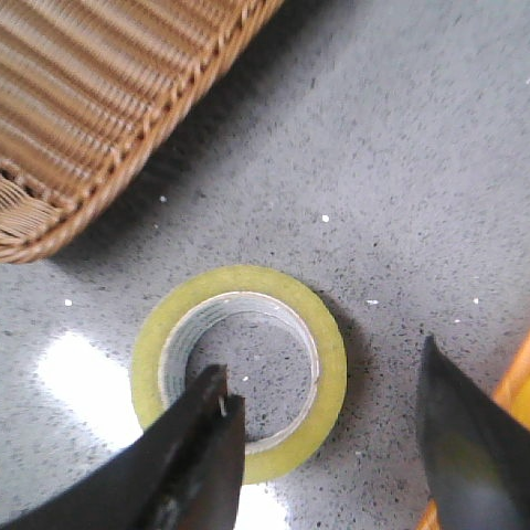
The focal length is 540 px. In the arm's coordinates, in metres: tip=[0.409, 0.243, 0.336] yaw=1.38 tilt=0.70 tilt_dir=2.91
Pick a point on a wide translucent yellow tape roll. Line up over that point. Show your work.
Wide translucent yellow tape roll: pixel (225, 292)
Going straight down, the gripper lands at: (319, 425)
Gap right in the image ≈ -0.049 m
Gap up in the image ≈ 0.068 m
Image right, in the arm's axes = (cos(yaw), sin(yaw)) = (cos(1.38), sin(1.38)) = (0.190, 0.982)
Image up, in the arm's axes = (-sin(yaw), cos(yaw)) = (-0.982, 0.190)
Move = gap right × image right + gap up × image up = -0.049 × (0.190, 0.982) + 0.068 × (-0.982, 0.190) = (-0.076, -0.035) m
Goal = tip + move = (0.409, 0.243) + (-0.076, -0.035) = (0.333, 0.208) m
Length of the move = √((-0.076)² + (-0.035)²) = 0.084 m
Lined up already (within 0.02 m)? 0.084 ≥ 0.02, so no
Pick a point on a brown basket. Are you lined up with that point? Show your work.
Brown basket: pixel (81, 83)
Going straight down, the gripper lands at: (319, 425)
Gap right in the image ≈ -0.149 m
Gap up in the image ≈ 0.214 m
Image right, in the arm's axes = (cos(yaw), sin(yaw)) = (cos(1.38), sin(1.38)) = (0.190, 0.982)
Image up, in the arm's axes = (-sin(yaw), cos(yaw)) = (-0.982, 0.190)
Move = gap right × image right + gap up × image up = -0.149 × (0.190, 0.982) + 0.214 × (-0.982, 0.190) = (-0.238, -0.106) m
Goal = tip + move = (0.409, 0.243) + (-0.238, -0.106) = (0.171, 0.137) m
Length of the move = √((-0.238)² + (-0.106)²) = 0.261 m
Lined up (within 0.02 m)? 0.261 ≥ 0.02, so no
